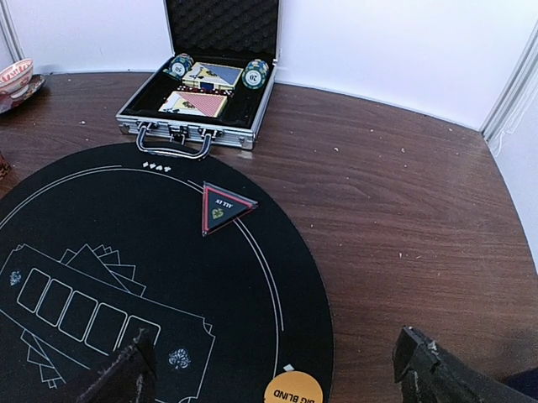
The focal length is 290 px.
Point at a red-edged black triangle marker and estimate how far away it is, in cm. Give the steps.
Pixel: (223, 205)
Opposite edges: (203, 209), (253, 209)
Span in pixels = 253 − 203 = 50 px
True span ≈ 5.5 cm
Depth = focal length × true span ÷ span in pixels = 290 × 5.5 ÷ 50 = 31.9 cm
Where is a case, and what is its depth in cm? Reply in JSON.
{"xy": [230, 33], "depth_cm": 43.9}
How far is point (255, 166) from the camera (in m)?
0.36
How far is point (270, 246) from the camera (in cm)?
28.7
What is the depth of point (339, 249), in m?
0.29
